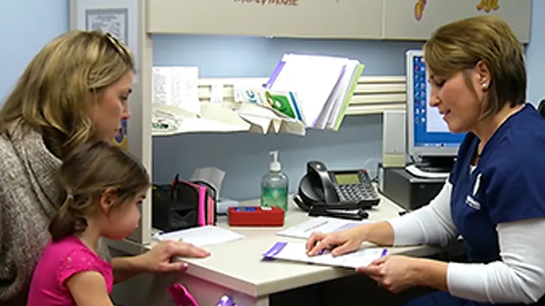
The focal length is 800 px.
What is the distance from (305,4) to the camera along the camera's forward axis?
2179 mm

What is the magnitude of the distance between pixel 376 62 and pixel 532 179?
4.36 feet

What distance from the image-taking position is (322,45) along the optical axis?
269 cm

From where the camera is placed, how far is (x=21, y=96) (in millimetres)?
1636

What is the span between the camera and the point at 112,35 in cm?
192

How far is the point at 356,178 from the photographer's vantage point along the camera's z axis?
2407 mm

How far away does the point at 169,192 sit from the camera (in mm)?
2080

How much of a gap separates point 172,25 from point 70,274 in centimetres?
69

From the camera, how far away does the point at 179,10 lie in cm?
188

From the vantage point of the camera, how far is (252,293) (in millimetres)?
1617

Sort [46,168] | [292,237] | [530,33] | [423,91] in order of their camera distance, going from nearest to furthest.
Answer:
[46,168]
[292,237]
[423,91]
[530,33]

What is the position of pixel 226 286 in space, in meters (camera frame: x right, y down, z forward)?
(-0.10, 0.29, 1.69)

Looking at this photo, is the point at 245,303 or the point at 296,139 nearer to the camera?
the point at 245,303

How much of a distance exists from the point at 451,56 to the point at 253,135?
935 millimetres

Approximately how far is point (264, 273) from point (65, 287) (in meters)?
0.43

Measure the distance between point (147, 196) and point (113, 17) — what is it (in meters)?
0.44

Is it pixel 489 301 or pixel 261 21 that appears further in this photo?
pixel 261 21

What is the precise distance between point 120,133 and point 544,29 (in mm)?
1782

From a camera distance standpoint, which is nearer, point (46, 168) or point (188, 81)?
point (46, 168)

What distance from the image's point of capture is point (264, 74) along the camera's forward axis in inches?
101

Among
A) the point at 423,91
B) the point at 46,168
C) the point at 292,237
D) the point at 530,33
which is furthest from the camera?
the point at 530,33

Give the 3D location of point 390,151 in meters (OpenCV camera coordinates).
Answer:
(0.37, -0.01, 2.53)

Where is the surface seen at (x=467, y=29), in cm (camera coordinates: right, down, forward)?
(43, -27, 176)
